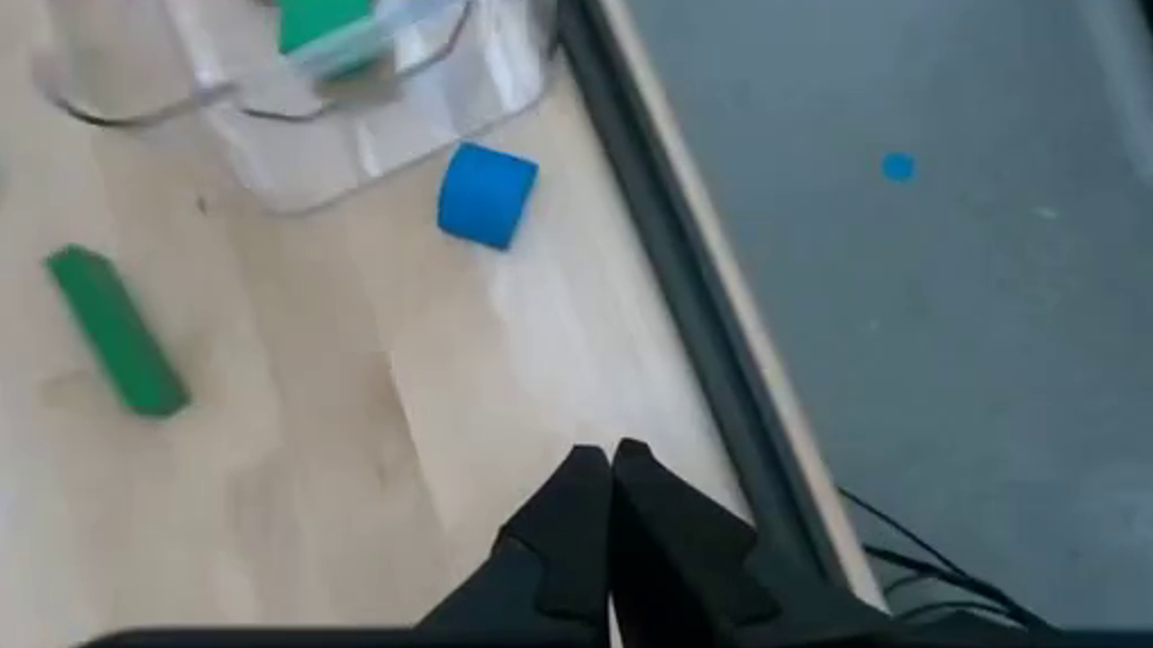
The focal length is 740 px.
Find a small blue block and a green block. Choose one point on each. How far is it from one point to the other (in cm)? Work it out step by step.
Small blue block: at (490, 175), depth ~ 28.5 cm
Green block: at (148, 386), depth ~ 28.4 cm
Gap in the image plane ~ 15.7 cm
Depth gap = 28.5 - 28.4 = 0.1 cm
Distance = sqrt(gap in the image plane**2 + depth gap**2) = sqrt(15.7**2 + 0.1**2) = 15.7 cm
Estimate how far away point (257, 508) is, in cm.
29.4
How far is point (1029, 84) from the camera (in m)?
1.18
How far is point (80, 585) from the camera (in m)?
0.29
